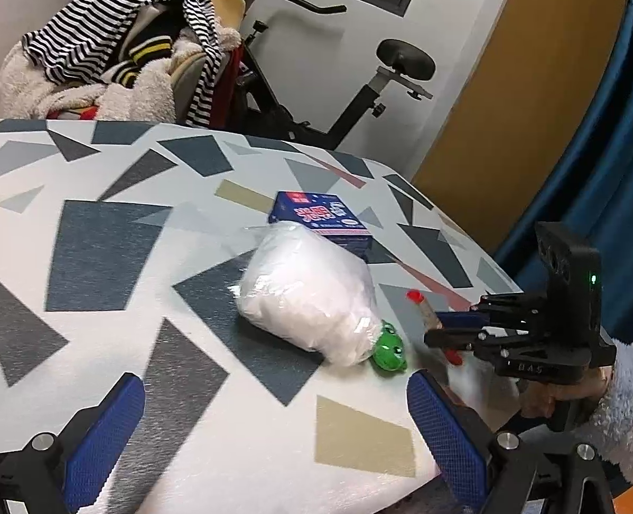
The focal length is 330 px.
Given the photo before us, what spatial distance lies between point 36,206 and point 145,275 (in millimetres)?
155

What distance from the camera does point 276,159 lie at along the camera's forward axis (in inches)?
20.56

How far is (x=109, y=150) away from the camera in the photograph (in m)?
0.357

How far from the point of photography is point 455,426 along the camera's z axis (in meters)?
0.079

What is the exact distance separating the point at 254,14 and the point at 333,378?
1519mm

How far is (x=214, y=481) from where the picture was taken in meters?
0.142

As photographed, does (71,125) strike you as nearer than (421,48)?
Yes

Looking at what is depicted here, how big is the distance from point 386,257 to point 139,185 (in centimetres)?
31.0

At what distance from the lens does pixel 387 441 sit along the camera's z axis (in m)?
0.207

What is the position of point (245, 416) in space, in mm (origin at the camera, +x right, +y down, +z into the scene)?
(-43, 99, 182)

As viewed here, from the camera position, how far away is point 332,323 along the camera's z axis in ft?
0.696

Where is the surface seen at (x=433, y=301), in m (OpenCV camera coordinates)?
(0.142, 0.051, 0.373)

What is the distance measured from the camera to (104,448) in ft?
0.219

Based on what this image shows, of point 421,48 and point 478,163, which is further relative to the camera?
point 421,48

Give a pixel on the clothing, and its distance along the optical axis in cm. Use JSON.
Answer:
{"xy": [123, 25], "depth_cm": 51.7}

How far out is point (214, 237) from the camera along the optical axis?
304 millimetres

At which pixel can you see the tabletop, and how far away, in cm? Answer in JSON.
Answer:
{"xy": [12, 257], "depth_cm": 17.8}

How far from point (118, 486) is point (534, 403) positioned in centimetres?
35.4

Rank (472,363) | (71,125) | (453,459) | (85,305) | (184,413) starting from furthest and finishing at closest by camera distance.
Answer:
(71,125), (472,363), (85,305), (184,413), (453,459)
